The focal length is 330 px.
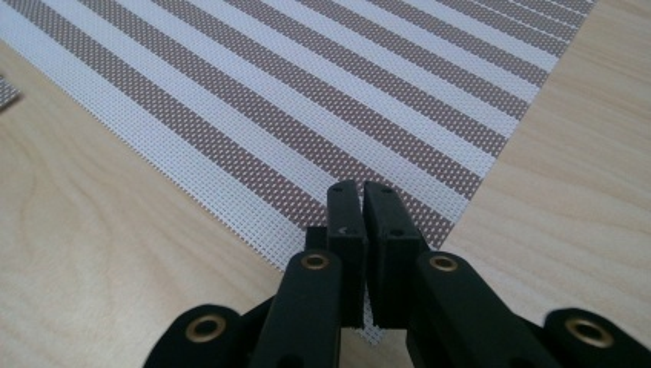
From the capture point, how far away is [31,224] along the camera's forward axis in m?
0.114

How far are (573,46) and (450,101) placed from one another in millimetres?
73

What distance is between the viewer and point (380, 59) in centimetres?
15.0

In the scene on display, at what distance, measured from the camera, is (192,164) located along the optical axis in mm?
125

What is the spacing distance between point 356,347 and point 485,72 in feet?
0.412

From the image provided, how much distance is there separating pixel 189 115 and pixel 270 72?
0.128 ft

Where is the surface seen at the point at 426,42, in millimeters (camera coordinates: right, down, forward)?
(47, -66, 155)

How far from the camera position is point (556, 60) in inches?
5.97

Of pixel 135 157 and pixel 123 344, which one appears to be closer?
pixel 123 344

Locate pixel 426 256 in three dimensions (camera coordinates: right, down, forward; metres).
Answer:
(0.021, 0.015, 0.068)

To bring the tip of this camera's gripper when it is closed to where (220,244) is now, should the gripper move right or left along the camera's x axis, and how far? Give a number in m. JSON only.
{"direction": "left", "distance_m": 0.044}

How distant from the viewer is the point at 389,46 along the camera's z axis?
0.502 feet

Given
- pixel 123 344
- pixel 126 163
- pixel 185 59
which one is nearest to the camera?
pixel 123 344

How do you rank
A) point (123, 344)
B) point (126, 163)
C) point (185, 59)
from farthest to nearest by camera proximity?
point (185, 59), point (126, 163), point (123, 344)

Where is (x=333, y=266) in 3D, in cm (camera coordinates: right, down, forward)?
(0.2, 1.6, 6.4)

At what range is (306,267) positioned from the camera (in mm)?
65

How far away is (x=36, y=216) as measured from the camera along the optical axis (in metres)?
0.115

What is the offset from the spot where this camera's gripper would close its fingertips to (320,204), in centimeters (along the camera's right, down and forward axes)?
(-1.1, 0.1, 0.6)

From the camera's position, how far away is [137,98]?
138 millimetres

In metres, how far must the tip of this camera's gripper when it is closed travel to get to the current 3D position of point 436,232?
0.031

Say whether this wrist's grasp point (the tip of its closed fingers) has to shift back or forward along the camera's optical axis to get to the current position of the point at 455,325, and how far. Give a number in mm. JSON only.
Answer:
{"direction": "back", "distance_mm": 62}

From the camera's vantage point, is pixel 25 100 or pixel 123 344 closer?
pixel 123 344

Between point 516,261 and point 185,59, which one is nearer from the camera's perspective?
point 516,261

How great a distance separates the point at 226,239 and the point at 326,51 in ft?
0.310

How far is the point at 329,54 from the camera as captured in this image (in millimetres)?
150

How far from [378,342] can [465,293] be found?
49 millimetres

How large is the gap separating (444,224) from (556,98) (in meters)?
0.081
